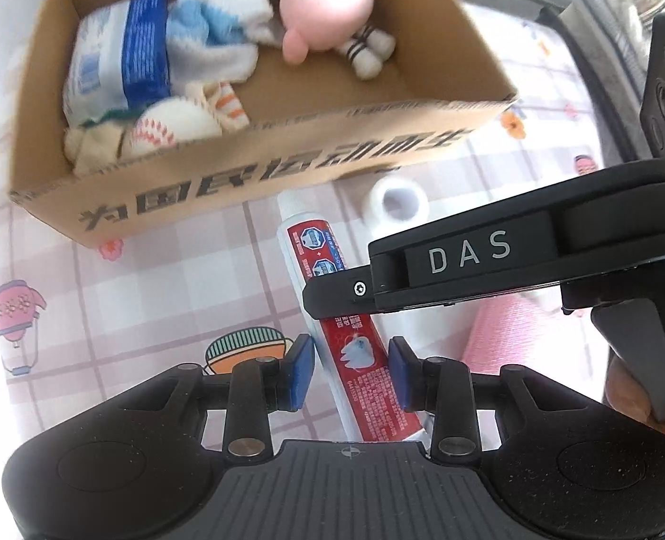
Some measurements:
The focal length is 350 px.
**Question:** The point at (416, 178) is how far from the camera?
A: 29.8 cm
B: 14.7 cm
**Answer:** A

**Question:** Checking: how far is the point at (80, 383) from my camera right now?
A: 13.4 cm
B: 20.7 cm
**Answer:** B

**Question:** How far back from the lens is the point at (352, 226)?
A: 50.5 cm
B: 27.6 cm
**Answer:** B

**Question:** what is the distance from camera to the point at (191, 321) minus the distance to the point at (135, 131)
A: 2.2 cm
B: 3.4 cm
C: 5.2 cm
**Answer:** C

**Question:** From this vantage point, how far off is the point at (157, 270)?
A: 23.7 cm
B: 9.1 cm
C: 14.7 cm
**Answer:** A

**Question:** Quick one: depth of the point at (601, 102)?
A: 49.8 cm
B: 219.5 cm
C: 23.8 cm
D: 104.6 cm
**Answer:** A

